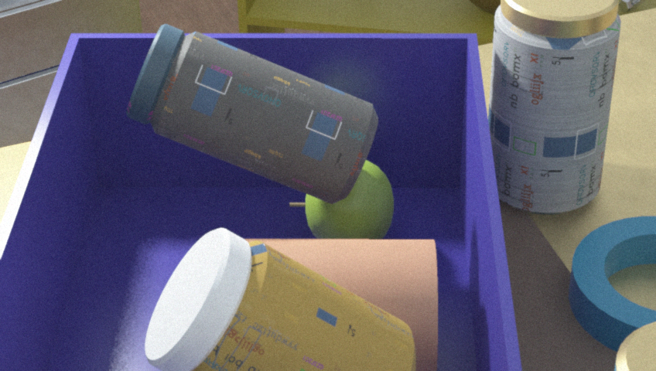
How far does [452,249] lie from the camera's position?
2.864 ft

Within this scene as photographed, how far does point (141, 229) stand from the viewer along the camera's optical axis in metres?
0.89

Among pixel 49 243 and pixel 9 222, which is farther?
pixel 49 243

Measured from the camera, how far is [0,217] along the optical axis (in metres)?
0.91

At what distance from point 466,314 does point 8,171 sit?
13.77 inches

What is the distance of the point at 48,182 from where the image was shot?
0.79m

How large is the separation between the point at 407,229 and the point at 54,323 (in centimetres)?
23.8

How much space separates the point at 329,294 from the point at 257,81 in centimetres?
19.9

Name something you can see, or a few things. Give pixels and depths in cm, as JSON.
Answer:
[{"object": "jar", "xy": [254, 114], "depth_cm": 77.3}]

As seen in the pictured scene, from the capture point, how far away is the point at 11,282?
0.70 metres

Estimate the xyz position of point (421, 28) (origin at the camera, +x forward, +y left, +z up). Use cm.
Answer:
(179.4, -12.4, 20.8)

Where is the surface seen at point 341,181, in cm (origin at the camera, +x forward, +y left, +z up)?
(78.5, -0.8, 0.2)

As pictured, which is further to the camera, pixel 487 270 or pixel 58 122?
pixel 58 122

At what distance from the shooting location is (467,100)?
0.86 metres

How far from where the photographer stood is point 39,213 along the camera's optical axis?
30.02 inches

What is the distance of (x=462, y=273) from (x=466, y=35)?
0.15 m

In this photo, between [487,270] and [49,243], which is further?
[49,243]

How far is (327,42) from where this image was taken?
865mm
